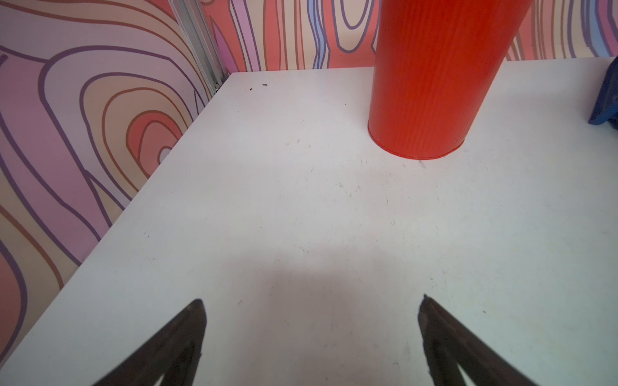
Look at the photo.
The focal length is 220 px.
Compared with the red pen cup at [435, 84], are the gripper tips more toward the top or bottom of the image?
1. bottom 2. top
1. bottom
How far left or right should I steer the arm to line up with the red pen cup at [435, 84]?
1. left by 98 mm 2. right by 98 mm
2. right by 98 mm
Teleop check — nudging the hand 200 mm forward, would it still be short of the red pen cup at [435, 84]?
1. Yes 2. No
2. No
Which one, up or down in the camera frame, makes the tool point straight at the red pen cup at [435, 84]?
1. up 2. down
1. up
